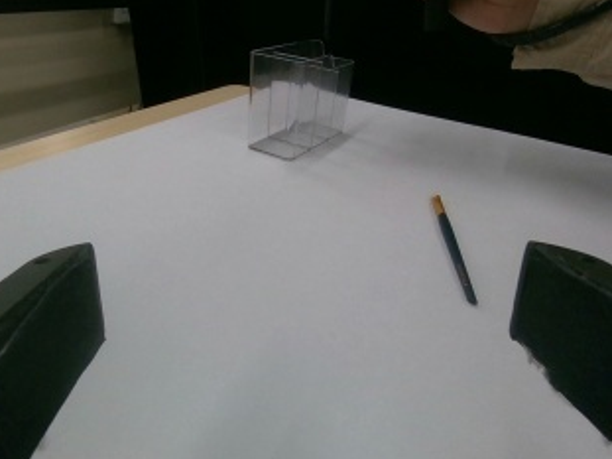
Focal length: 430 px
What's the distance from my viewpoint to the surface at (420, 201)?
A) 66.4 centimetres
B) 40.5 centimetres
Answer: B
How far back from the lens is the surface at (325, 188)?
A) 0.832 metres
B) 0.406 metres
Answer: B
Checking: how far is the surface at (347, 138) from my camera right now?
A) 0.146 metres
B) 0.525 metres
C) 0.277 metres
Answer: B
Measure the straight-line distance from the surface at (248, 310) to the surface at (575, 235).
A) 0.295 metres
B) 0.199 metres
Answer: A
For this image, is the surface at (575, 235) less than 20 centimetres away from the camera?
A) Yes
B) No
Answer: B
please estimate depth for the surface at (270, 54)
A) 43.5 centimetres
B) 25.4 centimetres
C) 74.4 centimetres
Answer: A
